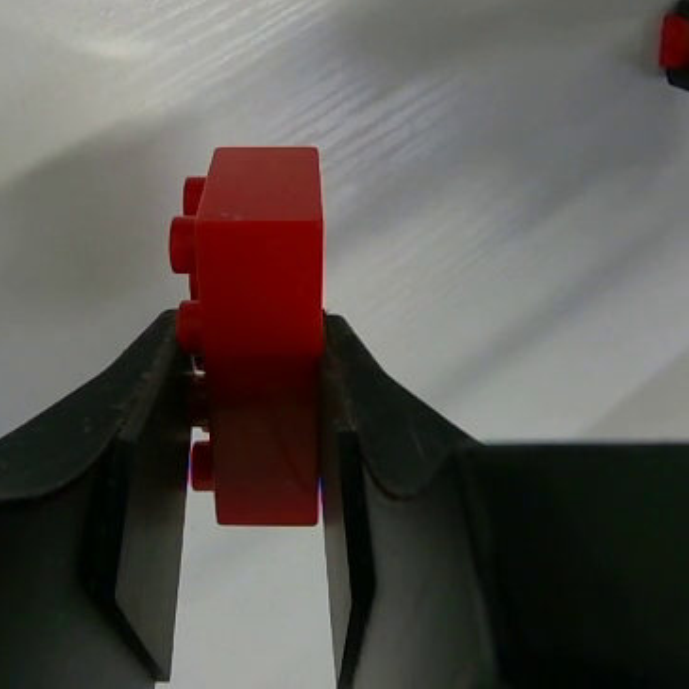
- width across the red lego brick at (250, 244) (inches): 1
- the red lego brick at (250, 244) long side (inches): 3
